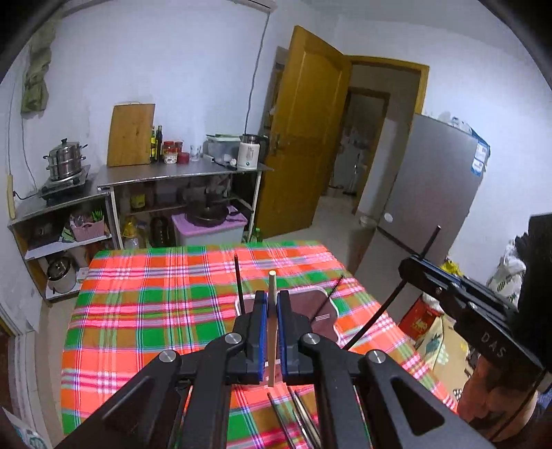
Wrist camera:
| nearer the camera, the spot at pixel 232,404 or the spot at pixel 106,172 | the spot at pixel 232,404 |
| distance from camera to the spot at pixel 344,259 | 2.029 meters |
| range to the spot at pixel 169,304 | 0.394 meters |
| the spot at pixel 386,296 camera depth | 1.237 meters |
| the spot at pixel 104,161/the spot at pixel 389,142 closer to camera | the spot at pixel 104,161 |
